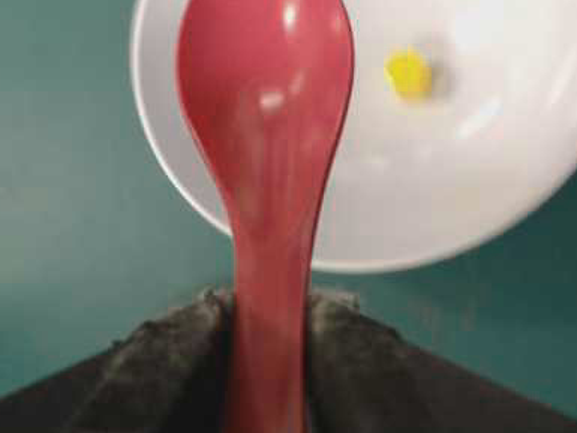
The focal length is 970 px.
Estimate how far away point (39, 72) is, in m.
0.403
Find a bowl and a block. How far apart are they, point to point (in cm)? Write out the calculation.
Bowl: pixel (529, 168), depth ~ 29.2 cm
Block: pixel (408, 75), depth ~ 32.6 cm
Gap in the image plane ~ 4.7 cm
Depth gap = 32.6 - 29.2 = 3.4 cm
Distance = sqrt(gap in the image plane**2 + depth gap**2) = sqrt(4.7**2 + 3.4**2) = 5.8 cm
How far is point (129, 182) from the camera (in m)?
0.381
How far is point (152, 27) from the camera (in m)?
0.311
